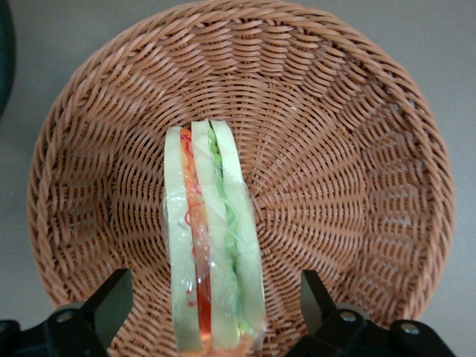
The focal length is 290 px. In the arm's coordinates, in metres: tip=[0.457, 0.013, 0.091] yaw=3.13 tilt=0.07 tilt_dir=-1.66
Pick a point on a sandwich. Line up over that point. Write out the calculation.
Sandwich: at (211, 252)
Where the gripper would land: (218, 274)
Gap right in the picture ≈ -0.002 m
Gap up in the picture ≈ 0.017 m
Picture right, in the arm's axes = (cos(yaw), sin(yaw)) = (cos(3.13), sin(3.13)) = (-1.000, 0.012)
Picture up, in the arm's axes = (-sin(yaw), cos(yaw)) = (-0.012, -1.000)
Move = gap right * picture right + gap up * picture up = -0.002 * (-1.000, 0.012) + 0.017 * (-0.012, -1.000) = (0.002, -0.017) m
Target = tip + move = (0.457, 0.013) + (0.002, -0.017) = (0.459, -0.004) m
Length of the move = sqrt(0.002^2 + (-0.017)^2) = 0.017 m
Lined up before the move (within 0.02 m)? 0.017 < 0.02, so yes
